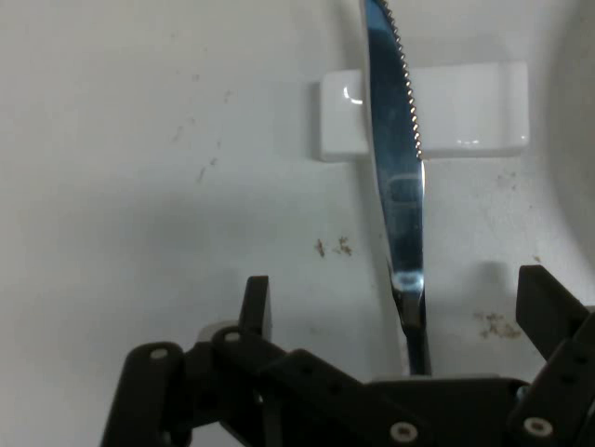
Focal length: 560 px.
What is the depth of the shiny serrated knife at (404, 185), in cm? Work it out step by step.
Actual size ≈ 1.7 cm
Opposite edges: (376, 189), (423, 184)
Size in pixels = √((423 - 376)² + (189 - 184)²) = 47 px
Depth = focal length × actual size / size in pixels = 560 × 1.7 / 47 = 20.3 cm
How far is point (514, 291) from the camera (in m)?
0.208
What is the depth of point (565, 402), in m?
0.098
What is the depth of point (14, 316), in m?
0.235
